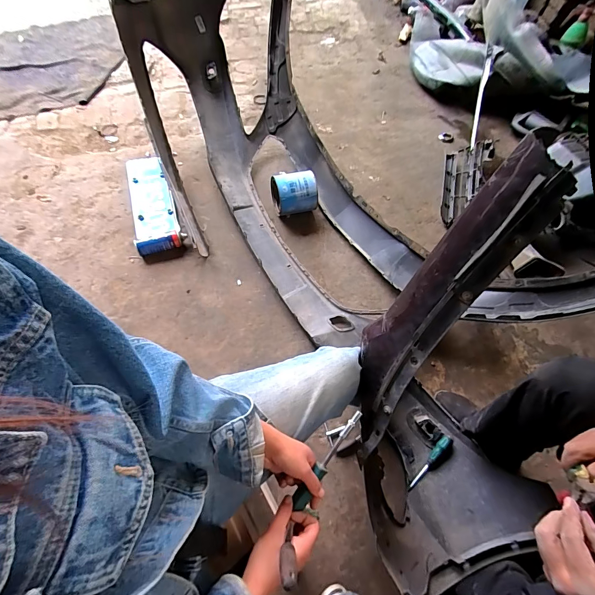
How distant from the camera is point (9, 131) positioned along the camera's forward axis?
158.0 centimetres

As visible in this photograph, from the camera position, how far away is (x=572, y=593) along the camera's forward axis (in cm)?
38.2

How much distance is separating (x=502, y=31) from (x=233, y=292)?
5.759ft

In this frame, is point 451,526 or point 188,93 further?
point 188,93

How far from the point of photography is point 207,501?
453mm

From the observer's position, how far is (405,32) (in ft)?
6.62

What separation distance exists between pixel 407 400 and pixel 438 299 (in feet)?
1.90

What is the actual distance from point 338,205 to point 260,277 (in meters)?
0.45

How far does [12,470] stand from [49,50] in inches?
104.45

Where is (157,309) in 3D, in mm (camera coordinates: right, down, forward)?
(-485, 40, 1168)

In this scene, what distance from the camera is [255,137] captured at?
1.47m

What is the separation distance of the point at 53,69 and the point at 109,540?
2351mm

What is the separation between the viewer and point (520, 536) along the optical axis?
80.8 cm

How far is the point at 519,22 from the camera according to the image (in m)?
1.54

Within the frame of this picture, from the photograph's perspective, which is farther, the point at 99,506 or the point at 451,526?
the point at 451,526

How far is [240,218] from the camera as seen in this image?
1338 mm

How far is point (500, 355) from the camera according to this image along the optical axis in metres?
1.15

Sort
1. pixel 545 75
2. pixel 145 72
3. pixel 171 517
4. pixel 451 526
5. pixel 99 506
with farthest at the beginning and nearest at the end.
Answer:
pixel 545 75 > pixel 145 72 > pixel 451 526 > pixel 171 517 > pixel 99 506

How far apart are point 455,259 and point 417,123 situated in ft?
4.83

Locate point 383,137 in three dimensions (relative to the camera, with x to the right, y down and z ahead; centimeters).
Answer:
(42.1, -78.2, 163.5)

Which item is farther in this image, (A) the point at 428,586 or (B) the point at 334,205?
(B) the point at 334,205

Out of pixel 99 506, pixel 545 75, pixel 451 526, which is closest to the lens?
pixel 99 506

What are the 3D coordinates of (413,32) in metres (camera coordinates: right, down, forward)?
(0.659, -1.501, 1.900)
